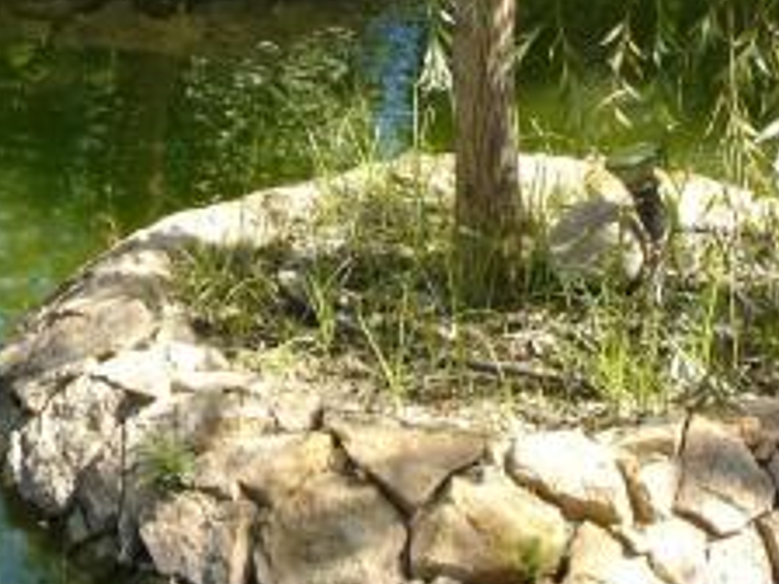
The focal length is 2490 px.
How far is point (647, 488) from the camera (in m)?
4.895
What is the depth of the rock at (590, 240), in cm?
574.6
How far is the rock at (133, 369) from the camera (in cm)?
542.2
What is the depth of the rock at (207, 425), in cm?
520.3
